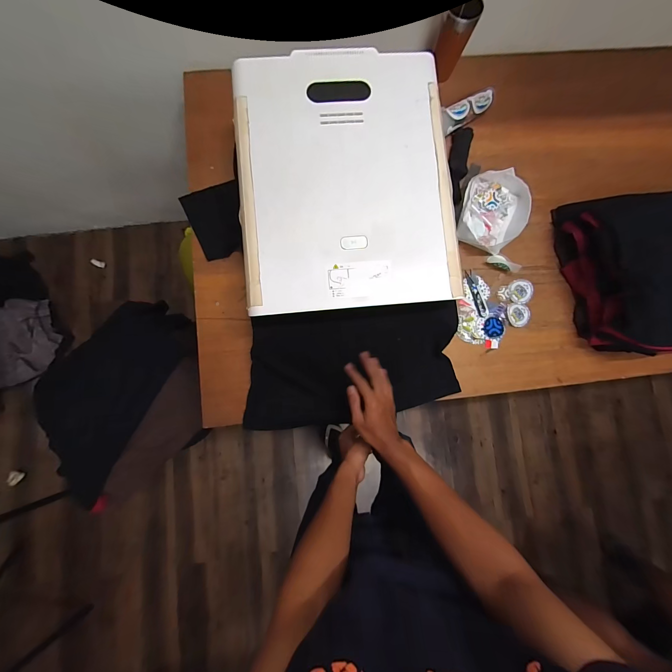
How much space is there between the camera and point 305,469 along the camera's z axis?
1.375 metres

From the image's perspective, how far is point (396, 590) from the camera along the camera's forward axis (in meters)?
0.357

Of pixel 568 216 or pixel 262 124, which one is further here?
pixel 568 216

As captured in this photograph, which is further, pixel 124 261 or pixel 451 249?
pixel 124 261

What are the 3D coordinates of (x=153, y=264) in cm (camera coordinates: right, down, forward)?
(-92.7, -36.4, 146.5)

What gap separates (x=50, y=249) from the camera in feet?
4.700

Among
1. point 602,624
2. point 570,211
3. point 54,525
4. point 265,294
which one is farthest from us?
point 54,525

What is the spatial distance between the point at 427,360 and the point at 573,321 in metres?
0.376

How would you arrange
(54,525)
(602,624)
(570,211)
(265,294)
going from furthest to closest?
(54,525), (602,624), (570,211), (265,294)

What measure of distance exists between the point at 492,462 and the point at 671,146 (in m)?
1.321

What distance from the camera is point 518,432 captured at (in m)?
1.449

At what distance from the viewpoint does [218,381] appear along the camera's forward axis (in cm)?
65.6

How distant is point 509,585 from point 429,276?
0.440 m

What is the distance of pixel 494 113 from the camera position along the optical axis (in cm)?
80.3

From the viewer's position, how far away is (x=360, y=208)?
534 mm

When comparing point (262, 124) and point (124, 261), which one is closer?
point (262, 124)

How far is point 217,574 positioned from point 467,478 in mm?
1258

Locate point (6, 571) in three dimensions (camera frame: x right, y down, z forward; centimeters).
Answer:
(-130.6, 93.5, 114.4)

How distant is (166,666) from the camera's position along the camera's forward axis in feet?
4.118

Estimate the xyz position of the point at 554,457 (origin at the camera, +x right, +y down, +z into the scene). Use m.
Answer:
(1.095, 0.607, 1.445)

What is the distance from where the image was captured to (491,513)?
4.504 ft

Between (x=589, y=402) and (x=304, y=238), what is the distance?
5.790ft

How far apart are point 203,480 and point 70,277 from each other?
119.5 centimetres
